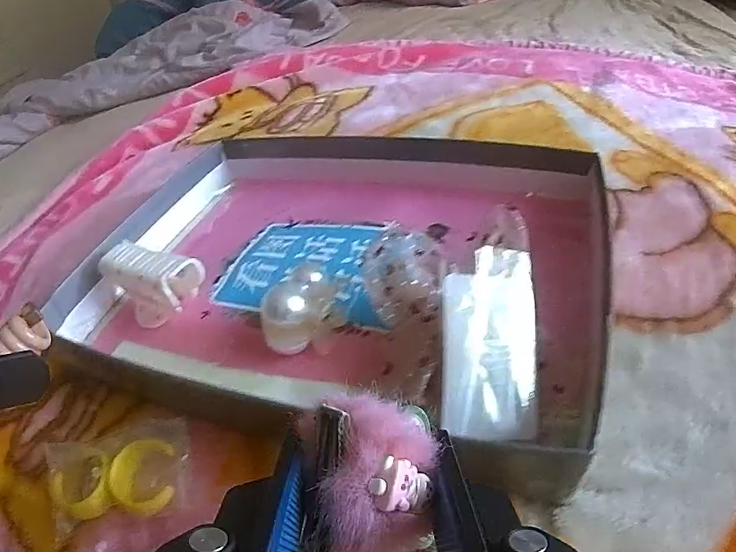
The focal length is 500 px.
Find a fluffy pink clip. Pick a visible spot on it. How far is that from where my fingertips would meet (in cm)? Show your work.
Where the fingertips would meet: at (370, 459), depth: about 12.9 cm
Fluffy pink clip: at (368, 494), depth: about 9.3 cm
Forward = object depth - fingertip depth = 9.3 - 12.9 = -3.6 cm
Right of the fingertips: about -0.1 cm
Down from the fingertips: about -0.3 cm
Straight-line distance = sqrt(forward^2 + right^2 + down^2) = sqrt((-3.6)^2 + (-0.1)^2 + (-0.3)^2) = 3.6 cm
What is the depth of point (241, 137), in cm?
48.1
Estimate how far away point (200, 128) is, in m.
0.542
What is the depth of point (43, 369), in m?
0.145
